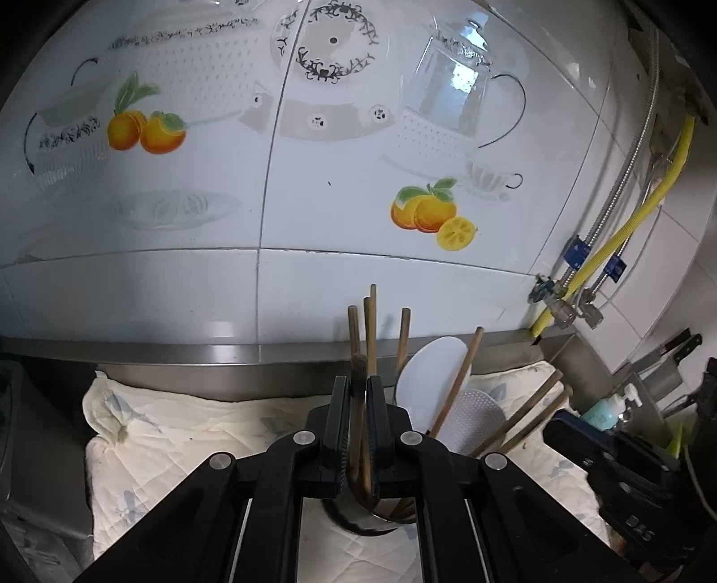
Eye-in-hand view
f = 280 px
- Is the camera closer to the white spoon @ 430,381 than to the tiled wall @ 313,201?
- No.
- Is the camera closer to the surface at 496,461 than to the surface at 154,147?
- Yes.
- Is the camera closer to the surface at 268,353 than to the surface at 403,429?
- No.
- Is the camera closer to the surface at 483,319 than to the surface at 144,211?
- No.
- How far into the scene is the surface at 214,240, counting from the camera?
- Looks like 7.2 inches.
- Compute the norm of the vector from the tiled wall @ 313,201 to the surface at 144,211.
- Close to 5.1 inches.
